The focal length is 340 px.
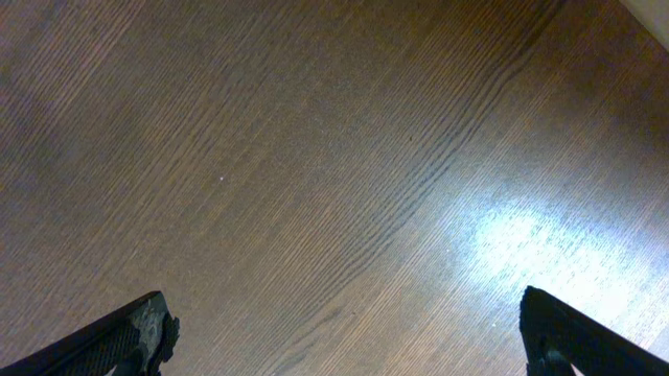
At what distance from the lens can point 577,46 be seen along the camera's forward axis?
301 millimetres

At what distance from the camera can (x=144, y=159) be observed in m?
0.27

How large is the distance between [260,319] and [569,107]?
1.095 ft

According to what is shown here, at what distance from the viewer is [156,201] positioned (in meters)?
0.27

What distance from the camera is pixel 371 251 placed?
0.30 m

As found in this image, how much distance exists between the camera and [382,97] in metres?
0.29

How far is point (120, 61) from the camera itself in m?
0.26

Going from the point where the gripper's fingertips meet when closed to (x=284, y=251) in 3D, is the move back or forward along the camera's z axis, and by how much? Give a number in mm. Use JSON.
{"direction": "forward", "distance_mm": 193}

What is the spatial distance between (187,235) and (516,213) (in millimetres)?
290

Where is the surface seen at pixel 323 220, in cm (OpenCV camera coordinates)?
(-0.7, 2.9, 28.9)

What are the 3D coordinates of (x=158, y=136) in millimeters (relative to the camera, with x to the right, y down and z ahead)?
(-138, -40, 268)

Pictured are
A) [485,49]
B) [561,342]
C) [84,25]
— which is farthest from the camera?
[485,49]

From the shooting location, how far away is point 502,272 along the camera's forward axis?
0.31 metres

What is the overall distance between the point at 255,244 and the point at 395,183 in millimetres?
130

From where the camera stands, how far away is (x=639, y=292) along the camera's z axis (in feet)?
1.08

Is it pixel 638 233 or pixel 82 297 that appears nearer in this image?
pixel 82 297

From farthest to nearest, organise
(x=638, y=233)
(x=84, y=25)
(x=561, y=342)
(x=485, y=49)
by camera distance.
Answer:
1. (x=638, y=233)
2. (x=485, y=49)
3. (x=84, y=25)
4. (x=561, y=342)

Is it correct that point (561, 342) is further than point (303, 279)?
No

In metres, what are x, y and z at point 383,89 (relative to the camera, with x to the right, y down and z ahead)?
(0.043, -0.082, 0.285)

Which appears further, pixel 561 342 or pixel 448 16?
pixel 448 16

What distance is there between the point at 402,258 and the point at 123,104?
0.26 meters

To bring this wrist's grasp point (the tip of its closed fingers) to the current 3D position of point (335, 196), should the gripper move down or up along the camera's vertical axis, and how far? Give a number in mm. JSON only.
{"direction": "up", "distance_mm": 26}

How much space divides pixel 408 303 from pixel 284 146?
17.6 cm

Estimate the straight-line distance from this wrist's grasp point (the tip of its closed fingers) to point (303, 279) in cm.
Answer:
20.3

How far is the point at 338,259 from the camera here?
293 mm

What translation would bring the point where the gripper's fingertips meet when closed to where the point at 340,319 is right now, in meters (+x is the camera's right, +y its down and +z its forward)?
(0.008, 0.082, 0.203)

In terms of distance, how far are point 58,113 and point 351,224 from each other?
24.7cm
